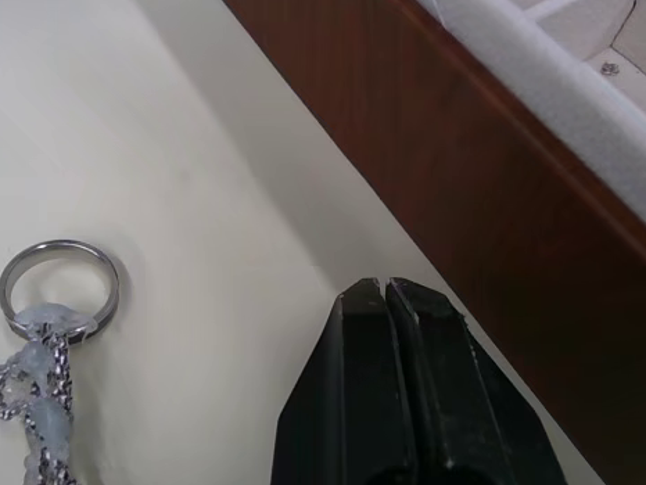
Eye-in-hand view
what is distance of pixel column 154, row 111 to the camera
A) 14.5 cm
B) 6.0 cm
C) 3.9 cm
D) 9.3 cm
A) 14.5 cm
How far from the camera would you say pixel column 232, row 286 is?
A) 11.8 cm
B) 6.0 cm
A) 11.8 cm
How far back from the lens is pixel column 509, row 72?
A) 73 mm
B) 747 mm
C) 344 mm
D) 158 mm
A) 73 mm
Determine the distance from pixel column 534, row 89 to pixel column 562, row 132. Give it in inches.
0.3 in.
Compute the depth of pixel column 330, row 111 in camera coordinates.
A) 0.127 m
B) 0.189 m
A) 0.127 m
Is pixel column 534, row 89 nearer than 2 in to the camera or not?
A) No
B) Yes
A) No
